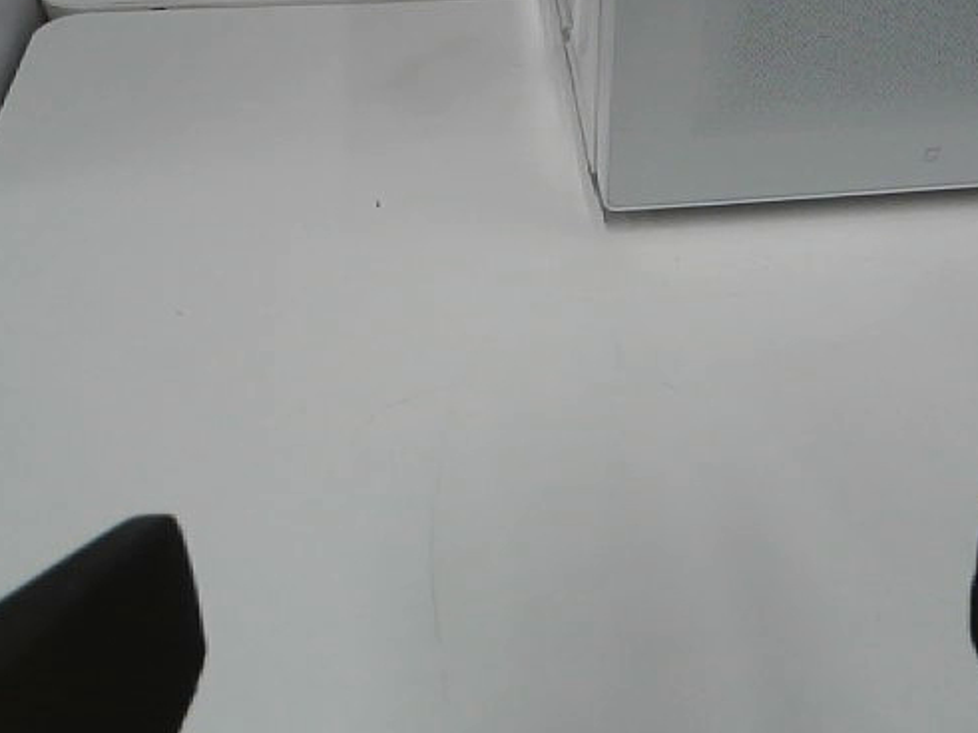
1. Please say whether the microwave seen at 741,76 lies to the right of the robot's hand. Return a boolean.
True
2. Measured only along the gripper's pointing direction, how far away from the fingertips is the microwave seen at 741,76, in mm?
Around 386 mm forward.
